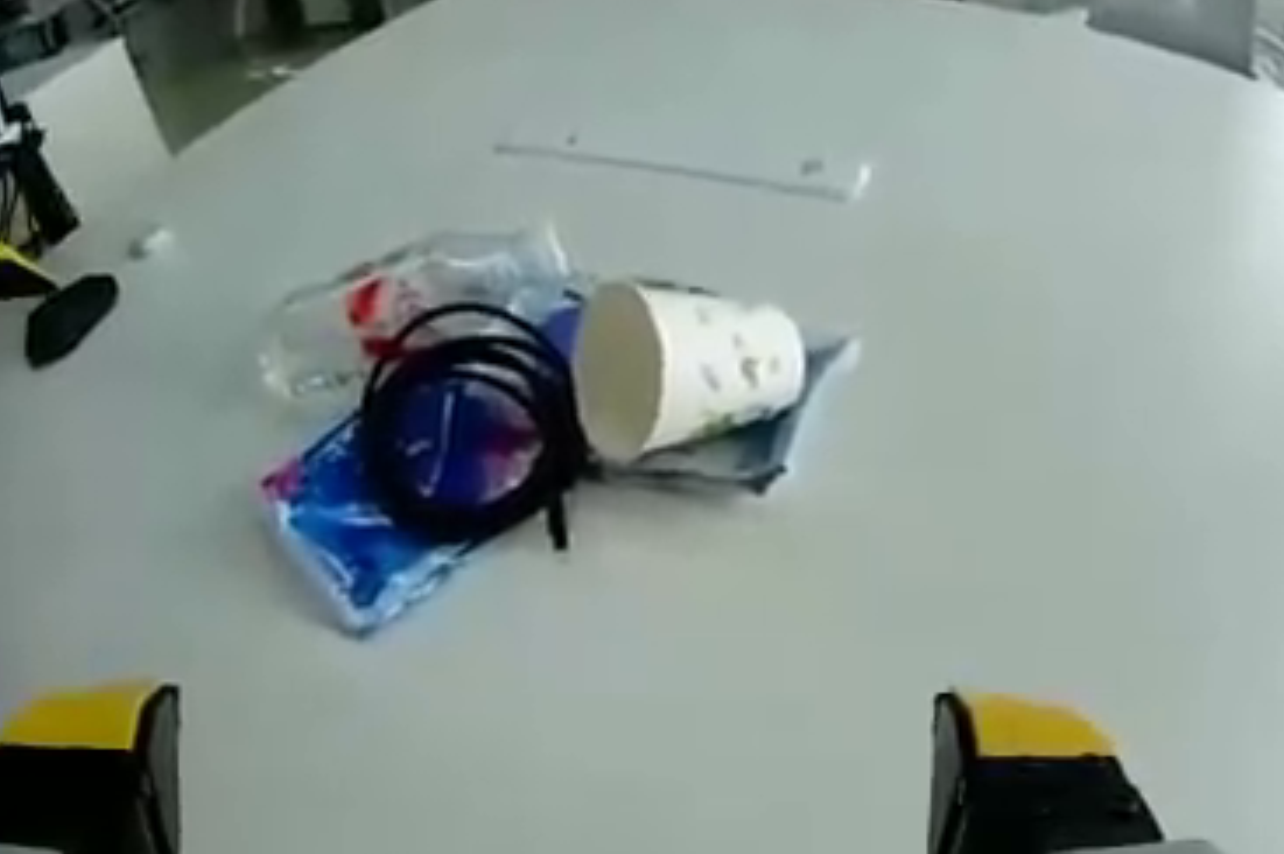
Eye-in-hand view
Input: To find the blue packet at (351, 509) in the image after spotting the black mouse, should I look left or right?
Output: right
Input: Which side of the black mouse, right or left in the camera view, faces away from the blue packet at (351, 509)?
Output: left
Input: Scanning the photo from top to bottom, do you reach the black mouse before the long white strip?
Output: no
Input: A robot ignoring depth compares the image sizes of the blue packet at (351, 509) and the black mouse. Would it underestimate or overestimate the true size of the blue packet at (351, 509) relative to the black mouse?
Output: overestimate
